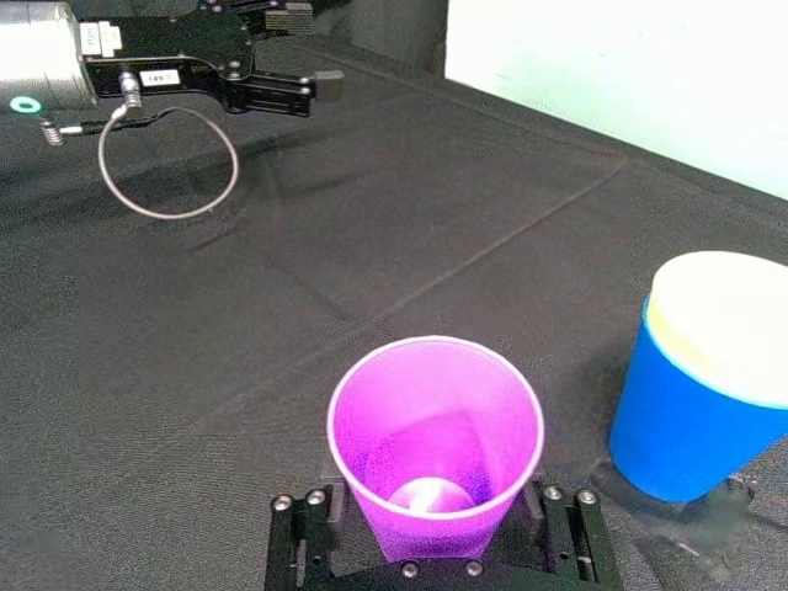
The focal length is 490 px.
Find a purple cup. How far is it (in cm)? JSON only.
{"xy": [436, 424], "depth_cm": 18.4}
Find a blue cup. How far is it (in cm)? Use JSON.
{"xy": [698, 413], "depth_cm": 16.2}
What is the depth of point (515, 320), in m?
0.292
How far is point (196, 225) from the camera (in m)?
0.371
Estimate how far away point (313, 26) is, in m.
0.795
